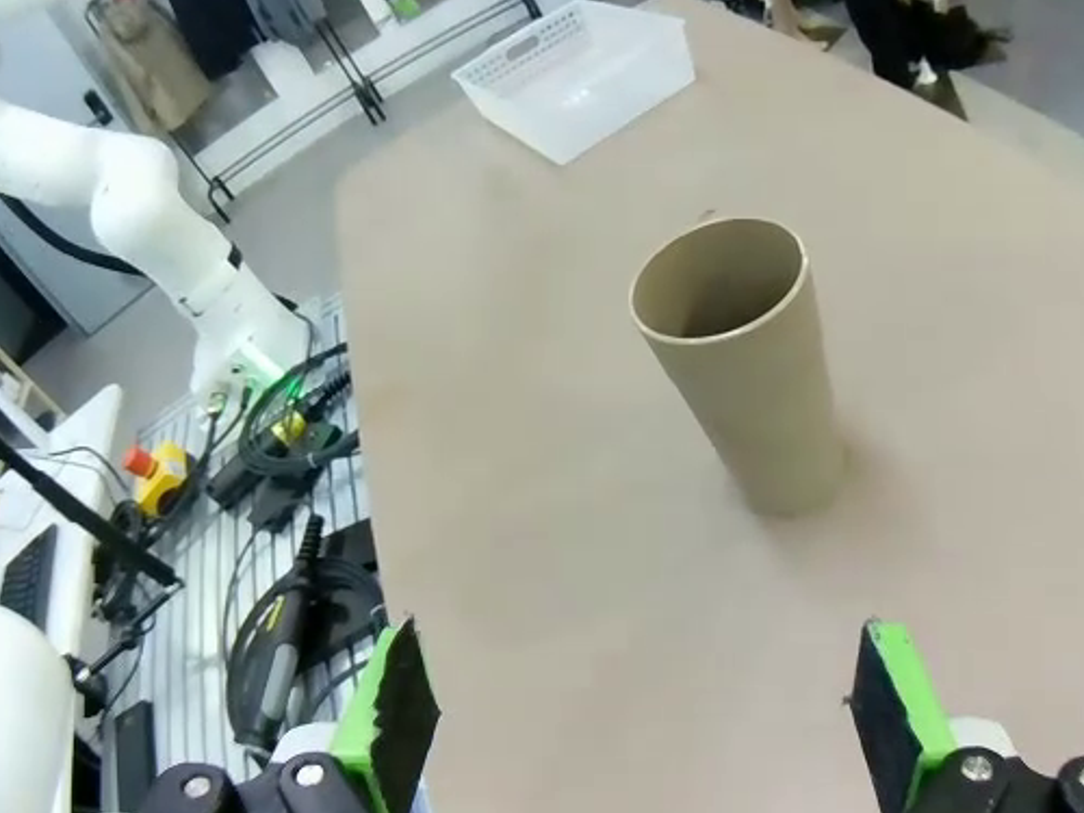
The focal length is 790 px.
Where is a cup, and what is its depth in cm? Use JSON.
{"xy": [742, 365], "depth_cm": 34.2}
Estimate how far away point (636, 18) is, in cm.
88.2
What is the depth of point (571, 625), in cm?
45.5
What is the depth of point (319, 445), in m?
0.884
